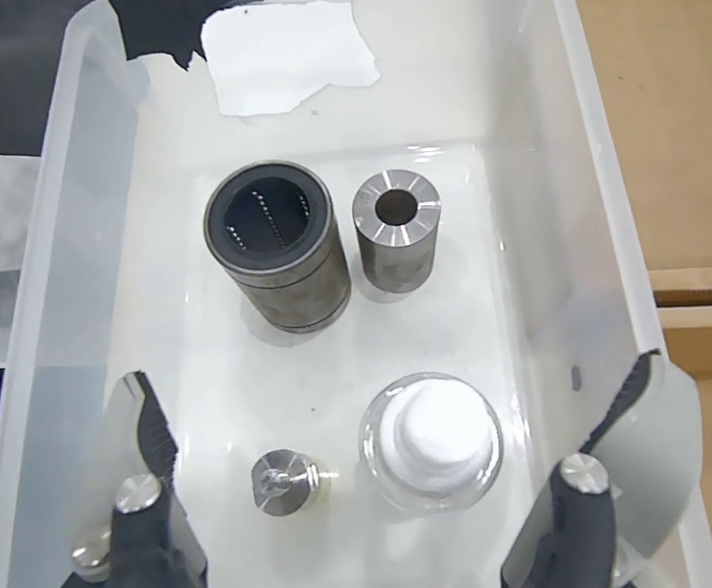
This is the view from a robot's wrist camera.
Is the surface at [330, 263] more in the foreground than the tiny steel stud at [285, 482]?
No

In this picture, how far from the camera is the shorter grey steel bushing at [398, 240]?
192 millimeters

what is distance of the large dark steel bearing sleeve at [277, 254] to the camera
174 millimeters

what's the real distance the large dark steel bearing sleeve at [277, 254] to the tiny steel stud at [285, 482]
85 millimeters

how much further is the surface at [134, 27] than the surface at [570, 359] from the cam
34 millimeters

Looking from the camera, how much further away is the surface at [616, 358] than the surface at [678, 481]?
57 millimeters

